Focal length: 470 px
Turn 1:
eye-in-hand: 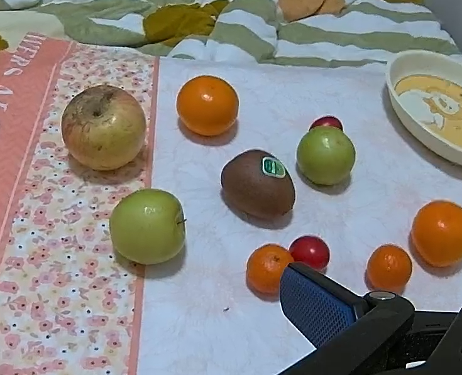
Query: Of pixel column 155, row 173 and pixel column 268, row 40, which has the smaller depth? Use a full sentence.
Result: Of pixel column 155, row 173 and pixel column 268, row 40, nearest the camera position is pixel column 155, row 173.
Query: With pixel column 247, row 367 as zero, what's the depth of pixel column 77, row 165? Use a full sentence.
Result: From the viewpoint, pixel column 77, row 165 is farther than pixel column 247, row 367 by approximately 9.7 cm.
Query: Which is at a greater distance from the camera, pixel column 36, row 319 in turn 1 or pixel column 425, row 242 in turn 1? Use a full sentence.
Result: Of pixel column 36, row 319 in turn 1 and pixel column 425, row 242 in turn 1, the more distant from the viewpoint is pixel column 425, row 242 in turn 1.
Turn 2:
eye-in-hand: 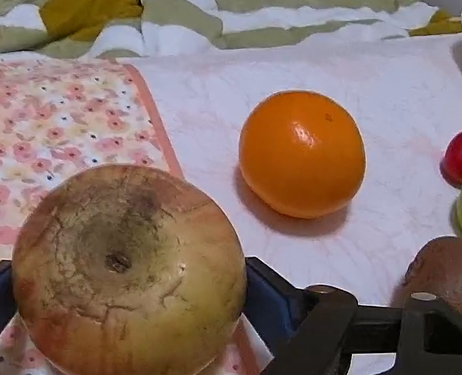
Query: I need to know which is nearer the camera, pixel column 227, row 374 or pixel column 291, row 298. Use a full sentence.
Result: For pixel column 227, row 374 versus pixel column 291, row 298, closer to the camera is pixel column 291, row 298.
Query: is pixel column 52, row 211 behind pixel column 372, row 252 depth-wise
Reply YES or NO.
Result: NO.
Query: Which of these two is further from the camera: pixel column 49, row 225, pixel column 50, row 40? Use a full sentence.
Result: Looking at pixel column 49, row 225 and pixel column 50, row 40, the one further back is pixel column 50, row 40.
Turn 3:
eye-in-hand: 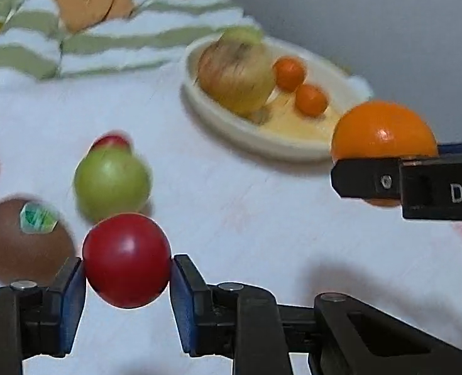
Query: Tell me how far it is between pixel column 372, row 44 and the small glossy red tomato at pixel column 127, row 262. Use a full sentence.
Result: From pixel column 372, row 44 to the small glossy red tomato at pixel column 127, row 262 it is 100.7 cm.
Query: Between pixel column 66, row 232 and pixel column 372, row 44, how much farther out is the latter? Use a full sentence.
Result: The front-to-back separation from pixel column 66, row 232 back to pixel column 372, row 44 is 75.3 cm.
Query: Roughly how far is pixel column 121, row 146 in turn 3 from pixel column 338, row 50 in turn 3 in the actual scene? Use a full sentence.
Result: From pixel column 121, row 146 in turn 3 to pixel column 338, row 50 in turn 3 it is 92.0 cm.
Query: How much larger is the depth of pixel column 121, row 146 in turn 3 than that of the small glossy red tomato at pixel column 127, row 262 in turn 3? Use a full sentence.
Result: The depth of pixel column 121, row 146 in turn 3 exceeds that of the small glossy red tomato at pixel column 127, row 262 in turn 3 by 16.9 cm.
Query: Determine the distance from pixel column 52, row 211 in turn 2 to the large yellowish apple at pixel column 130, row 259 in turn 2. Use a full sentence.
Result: A straight line from pixel column 52, row 211 in turn 2 to the large yellowish apple at pixel column 130, row 259 in turn 2 would be 2.7 cm long.
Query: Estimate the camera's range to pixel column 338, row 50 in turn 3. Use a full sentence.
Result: From the lens, pixel column 338, row 50 in turn 3 is about 110.8 cm away.
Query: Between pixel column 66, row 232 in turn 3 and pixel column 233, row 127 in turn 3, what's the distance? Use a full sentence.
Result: Pixel column 66, row 232 in turn 3 and pixel column 233, row 127 in turn 3 sit about 18.1 cm from each other.
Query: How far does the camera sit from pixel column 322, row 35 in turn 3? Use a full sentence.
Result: The distance between the camera and pixel column 322, row 35 in turn 3 comes out to 113.7 cm.
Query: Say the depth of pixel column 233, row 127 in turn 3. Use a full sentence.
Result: The camera is separated from pixel column 233, row 127 in turn 3 by 39.4 cm.
